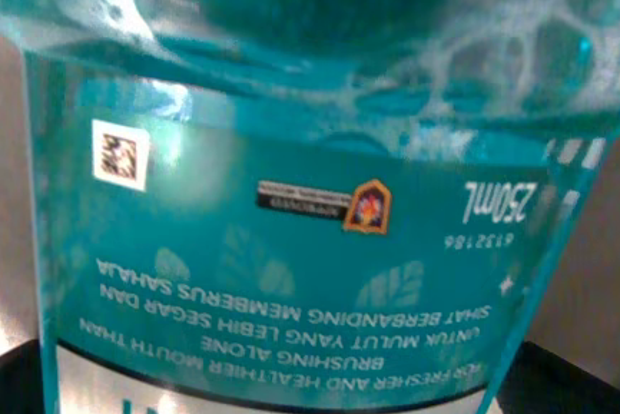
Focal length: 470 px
The mouthwash bottle at pixel (327, 115) is located 6 cm from the end effector's fingertips.
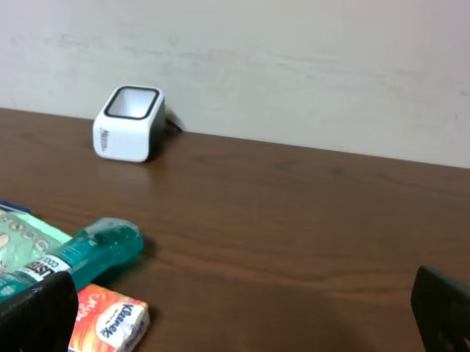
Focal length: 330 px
The bottle at pixel (106, 243) is located 23 cm from the end effector's fingertips.
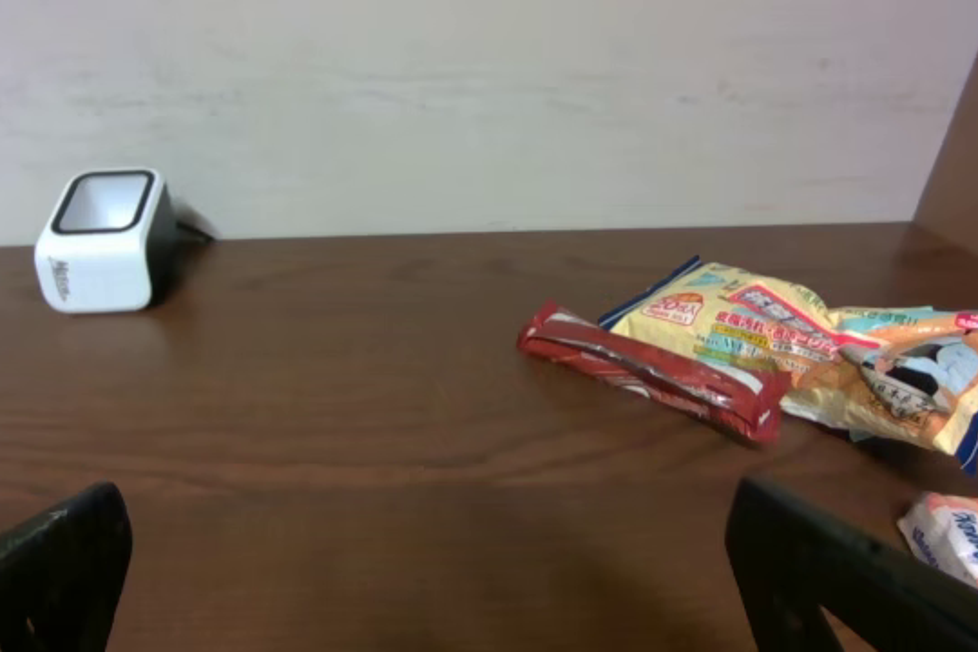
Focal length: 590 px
The packet at pixel (728, 397) is located 29 cm from the end effector's fingertips.
